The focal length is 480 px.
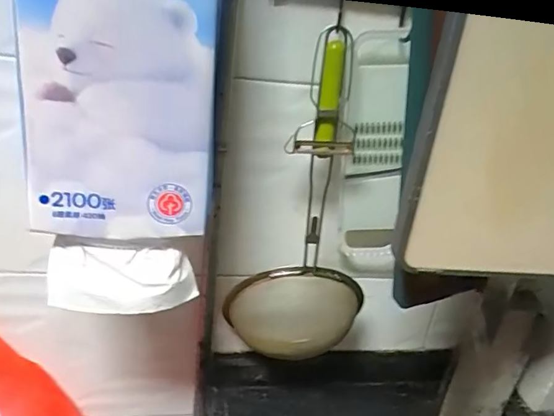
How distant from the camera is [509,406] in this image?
66.5cm

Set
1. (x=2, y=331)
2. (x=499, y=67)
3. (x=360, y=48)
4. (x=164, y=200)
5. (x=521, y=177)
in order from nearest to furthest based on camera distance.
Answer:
1. (x=499, y=67)
2. (x=521, y=177)
3. (x=164, y=200)
4. (x=360, y=48)
5. (x=2, y=331)

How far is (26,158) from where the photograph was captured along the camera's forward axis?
0.412m

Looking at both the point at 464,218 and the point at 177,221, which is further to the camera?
the point at 177,221

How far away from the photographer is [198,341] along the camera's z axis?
0.644 m

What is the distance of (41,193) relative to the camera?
0.422m

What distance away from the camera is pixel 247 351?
67.1 cm

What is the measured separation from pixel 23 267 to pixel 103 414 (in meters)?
0.264

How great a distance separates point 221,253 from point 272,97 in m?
0.210

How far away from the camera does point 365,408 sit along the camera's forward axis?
68.2 cm

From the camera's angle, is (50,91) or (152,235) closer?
(50,91)

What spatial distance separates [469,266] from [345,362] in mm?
342

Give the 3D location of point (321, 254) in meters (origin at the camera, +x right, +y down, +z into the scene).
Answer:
(0.058, 0.061, 0.622)

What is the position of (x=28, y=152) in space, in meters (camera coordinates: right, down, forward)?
(-0.212, -0.047, 0.410)

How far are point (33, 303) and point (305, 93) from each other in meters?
0.419

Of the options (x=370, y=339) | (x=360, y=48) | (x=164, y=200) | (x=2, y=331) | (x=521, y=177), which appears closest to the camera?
(x=521, y=177)

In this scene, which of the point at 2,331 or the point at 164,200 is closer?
the point at 164,200

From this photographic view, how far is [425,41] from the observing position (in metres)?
0.342

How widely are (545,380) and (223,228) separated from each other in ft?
1.505

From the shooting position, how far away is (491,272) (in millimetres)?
427

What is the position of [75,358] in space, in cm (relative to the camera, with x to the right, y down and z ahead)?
(-27.1, 20.2, 64.5)

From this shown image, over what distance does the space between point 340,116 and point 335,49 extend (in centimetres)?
6.6

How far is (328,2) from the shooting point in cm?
47.9
